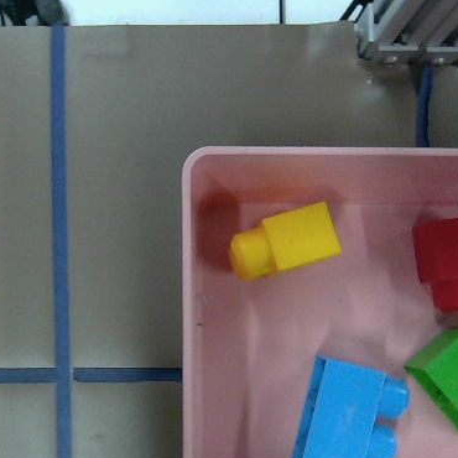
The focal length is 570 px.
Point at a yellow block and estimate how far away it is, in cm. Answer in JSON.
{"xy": [297, 237], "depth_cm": 34.7}
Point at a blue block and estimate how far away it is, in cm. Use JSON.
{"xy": [341, 437], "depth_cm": 35.4}
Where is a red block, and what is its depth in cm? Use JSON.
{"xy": [448, 245], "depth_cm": 36.1}
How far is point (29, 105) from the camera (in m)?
0.39
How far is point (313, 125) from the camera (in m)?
0.39
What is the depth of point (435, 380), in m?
0.35
